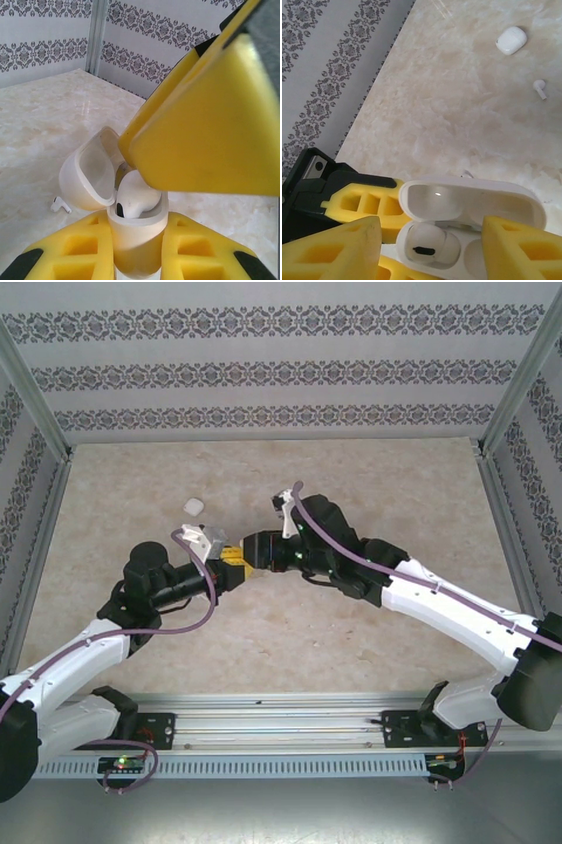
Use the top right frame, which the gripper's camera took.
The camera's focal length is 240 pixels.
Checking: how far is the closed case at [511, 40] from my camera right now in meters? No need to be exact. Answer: 0.39 m.
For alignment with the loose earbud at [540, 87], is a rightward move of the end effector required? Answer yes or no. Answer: Yes.
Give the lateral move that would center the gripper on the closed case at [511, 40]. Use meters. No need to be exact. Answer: 0.14 m to the right.
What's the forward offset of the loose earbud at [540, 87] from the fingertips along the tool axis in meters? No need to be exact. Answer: 0.28 m.
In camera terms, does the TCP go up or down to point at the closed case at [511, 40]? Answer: Up.
